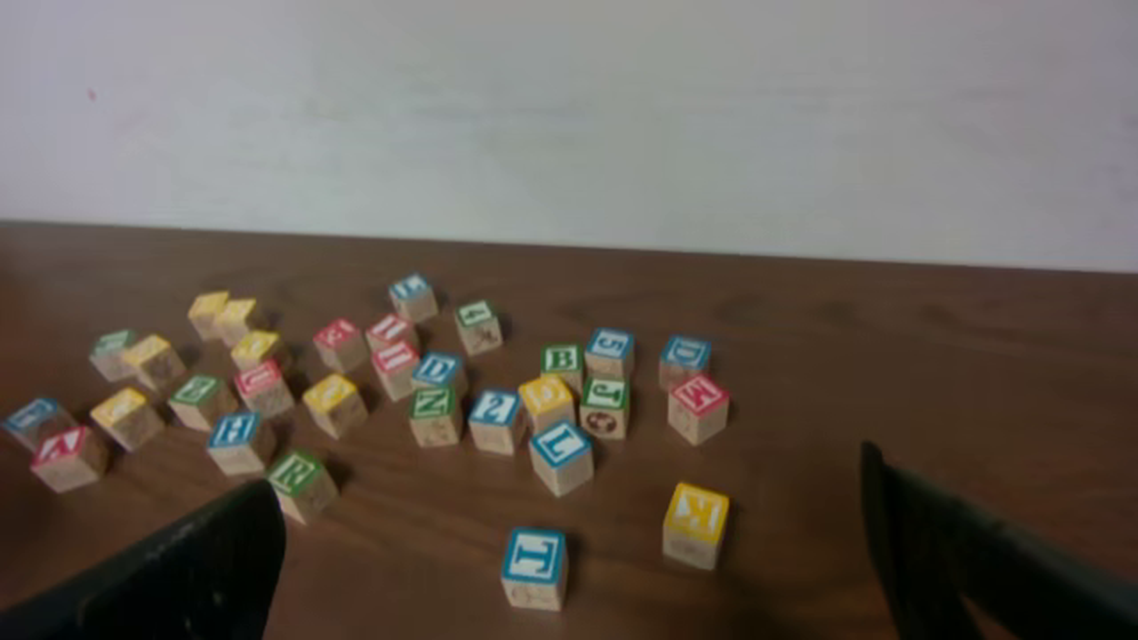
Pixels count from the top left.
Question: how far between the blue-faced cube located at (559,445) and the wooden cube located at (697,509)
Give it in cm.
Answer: 9.3

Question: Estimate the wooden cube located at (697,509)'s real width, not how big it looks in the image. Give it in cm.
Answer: 3.1

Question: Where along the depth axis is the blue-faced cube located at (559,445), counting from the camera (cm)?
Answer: 36.4

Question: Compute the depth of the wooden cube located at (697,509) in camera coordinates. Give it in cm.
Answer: 31.9

